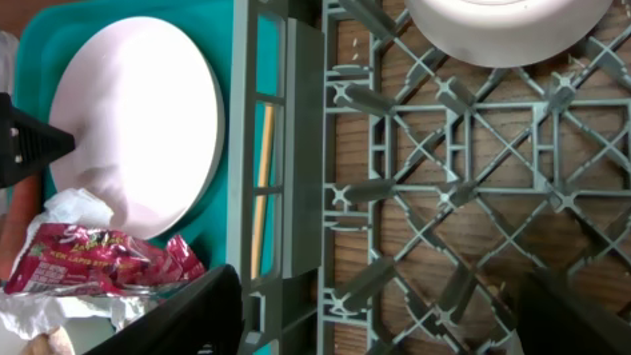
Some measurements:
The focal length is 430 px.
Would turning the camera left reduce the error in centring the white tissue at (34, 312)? Yes
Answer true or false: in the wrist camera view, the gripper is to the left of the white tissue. False
